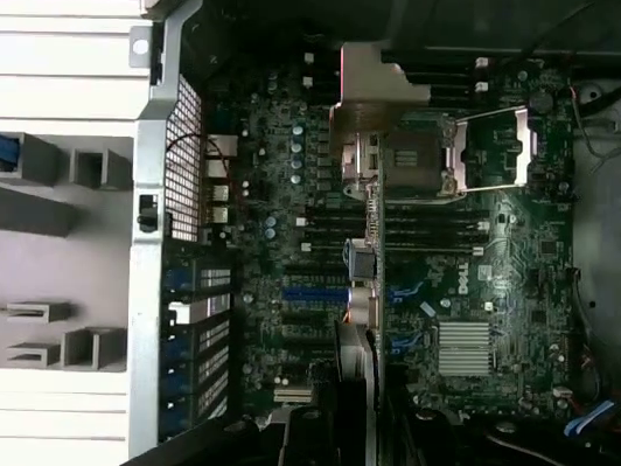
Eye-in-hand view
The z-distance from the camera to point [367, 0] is 33 cm.
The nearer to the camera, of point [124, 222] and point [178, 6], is point [178, 6].
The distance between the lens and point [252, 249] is 39 cm.
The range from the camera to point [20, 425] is 41 cm.
